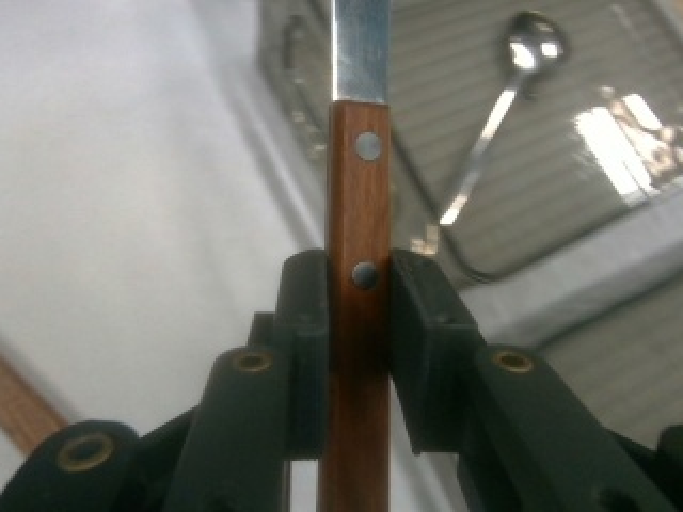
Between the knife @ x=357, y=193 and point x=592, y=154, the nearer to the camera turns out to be the knife @ x=357, y=193.
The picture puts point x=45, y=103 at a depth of two hundred one millimetres.
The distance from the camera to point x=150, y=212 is one hundred ninety-eight millimetres.
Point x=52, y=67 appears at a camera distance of two hundred six millimetres.
